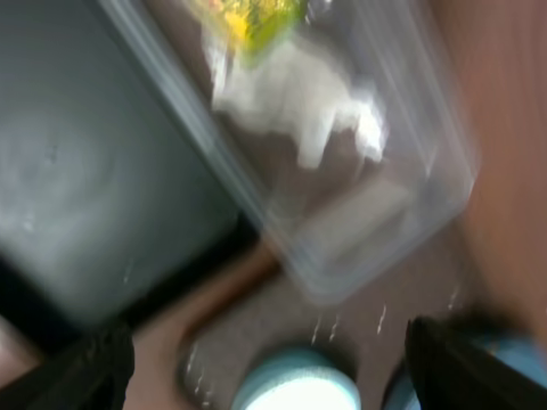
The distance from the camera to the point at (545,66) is 13.7in.
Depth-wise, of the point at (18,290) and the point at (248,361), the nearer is the point at (18,290).
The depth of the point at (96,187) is 10.6in.
